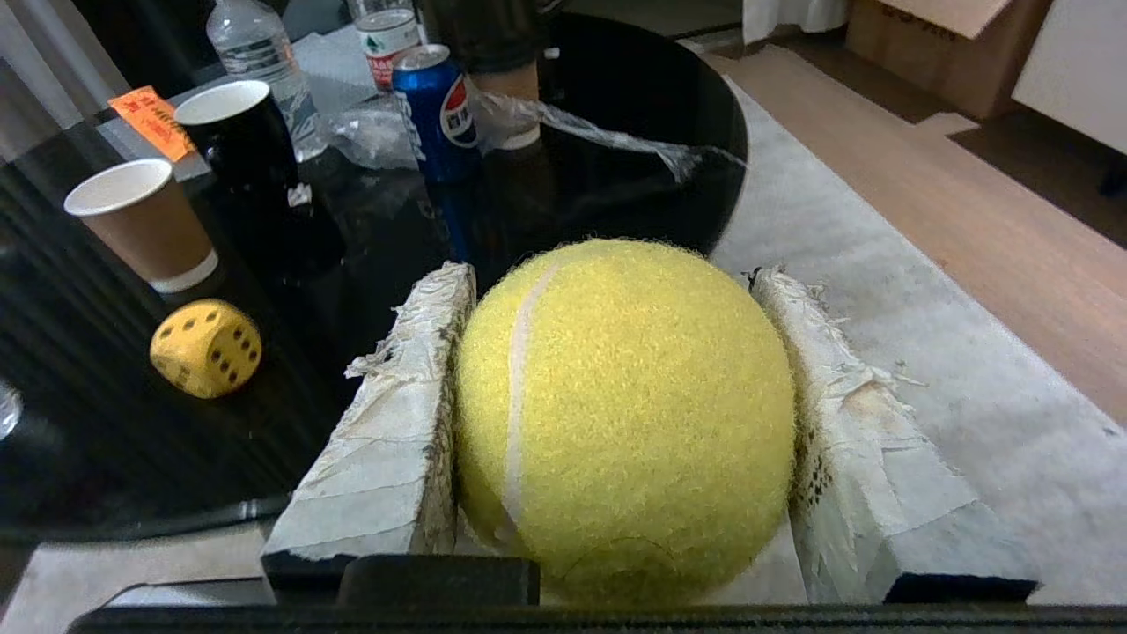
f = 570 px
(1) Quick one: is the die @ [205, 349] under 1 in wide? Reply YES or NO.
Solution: NO.
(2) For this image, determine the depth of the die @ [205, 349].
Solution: Looks like 381 mm.
